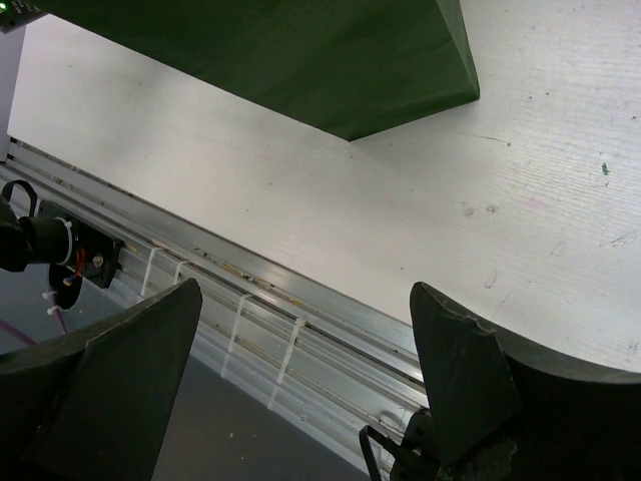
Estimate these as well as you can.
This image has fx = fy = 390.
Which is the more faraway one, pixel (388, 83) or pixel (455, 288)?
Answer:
Pixel (455, 288).
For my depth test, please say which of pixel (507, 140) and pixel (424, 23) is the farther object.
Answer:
Pixel (507, 140).
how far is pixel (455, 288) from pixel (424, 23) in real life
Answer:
187 millimetres.
